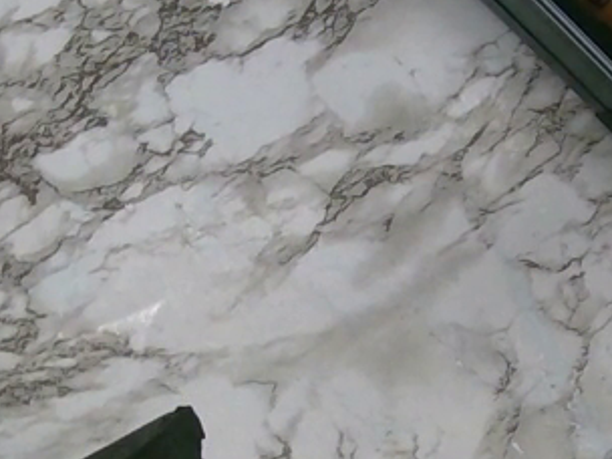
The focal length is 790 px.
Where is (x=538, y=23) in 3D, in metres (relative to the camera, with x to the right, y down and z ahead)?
(0.087, -0.077, 0.297)

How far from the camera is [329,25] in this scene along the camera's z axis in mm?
339

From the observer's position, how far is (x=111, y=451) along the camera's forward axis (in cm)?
12.5

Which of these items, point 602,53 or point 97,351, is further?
point 97,351

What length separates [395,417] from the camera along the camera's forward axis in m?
0.334

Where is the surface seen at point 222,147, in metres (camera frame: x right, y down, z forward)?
(-0.033, -0.032, 0.340)

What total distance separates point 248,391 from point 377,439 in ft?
0.193

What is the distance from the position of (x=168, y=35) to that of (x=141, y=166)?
5.3cm

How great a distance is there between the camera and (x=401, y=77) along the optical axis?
337 mm

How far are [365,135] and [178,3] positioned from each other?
9.0 centimetres

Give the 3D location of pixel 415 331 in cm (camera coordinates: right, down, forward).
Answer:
(4.7, 4.3, 33.4)

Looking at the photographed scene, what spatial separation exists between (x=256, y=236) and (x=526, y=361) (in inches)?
5.00

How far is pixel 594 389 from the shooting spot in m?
0.329

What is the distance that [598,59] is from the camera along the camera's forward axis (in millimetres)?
282

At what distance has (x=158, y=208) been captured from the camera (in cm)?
34.1

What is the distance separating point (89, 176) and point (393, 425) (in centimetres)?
16.2

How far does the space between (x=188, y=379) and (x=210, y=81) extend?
0.403 ft

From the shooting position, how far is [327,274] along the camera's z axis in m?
0.337

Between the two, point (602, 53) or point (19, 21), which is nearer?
point (602, 53)

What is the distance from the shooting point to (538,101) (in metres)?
0.333
